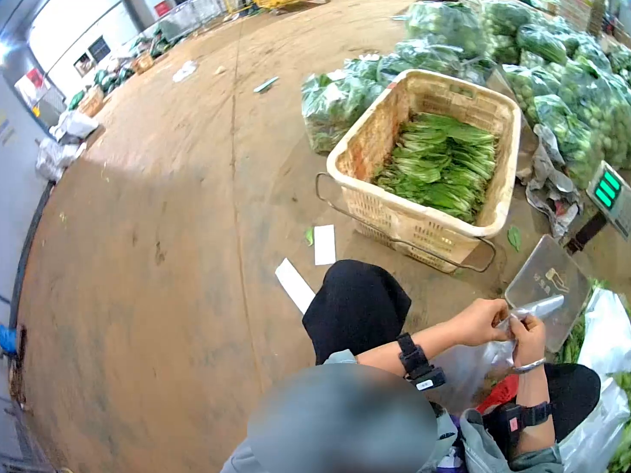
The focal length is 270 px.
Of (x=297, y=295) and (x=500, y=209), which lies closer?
(x=500, y=209)

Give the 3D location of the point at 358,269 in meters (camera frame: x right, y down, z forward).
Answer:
(0.075, 0.058, 0.456)

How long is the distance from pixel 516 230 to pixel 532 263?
0.611 ft

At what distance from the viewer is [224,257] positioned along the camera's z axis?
1032 millimetres

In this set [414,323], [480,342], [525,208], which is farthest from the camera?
[525,208]

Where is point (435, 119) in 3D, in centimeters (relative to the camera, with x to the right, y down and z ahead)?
(50.1, -49.8, 95.3)

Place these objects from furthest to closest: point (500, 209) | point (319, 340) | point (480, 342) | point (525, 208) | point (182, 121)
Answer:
1. point (182, 121)
2. point (525, 208)
3. point (500, 209)
4. point (319, 340)
5. point (480, 342)

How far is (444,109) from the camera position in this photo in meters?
0.910

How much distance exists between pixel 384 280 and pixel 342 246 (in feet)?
1.619

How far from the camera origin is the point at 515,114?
2.114ft

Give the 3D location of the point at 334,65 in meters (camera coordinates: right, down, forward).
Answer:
(0.122, -1.226, 1.600)

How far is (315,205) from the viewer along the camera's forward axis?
105.7 centimetres

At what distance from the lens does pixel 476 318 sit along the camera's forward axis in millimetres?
323

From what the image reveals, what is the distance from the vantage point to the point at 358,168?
2.727ft

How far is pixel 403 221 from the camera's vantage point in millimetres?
660

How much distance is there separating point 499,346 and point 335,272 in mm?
321

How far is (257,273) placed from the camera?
0.965 meters

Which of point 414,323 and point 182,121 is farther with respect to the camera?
point 182,121

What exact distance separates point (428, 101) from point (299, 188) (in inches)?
26.67

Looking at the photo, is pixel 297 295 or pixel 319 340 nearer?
pixel 319 340

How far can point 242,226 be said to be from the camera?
1.086 meters

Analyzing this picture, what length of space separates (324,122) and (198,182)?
0.744 metres

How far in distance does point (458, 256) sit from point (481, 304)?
14.14 inches
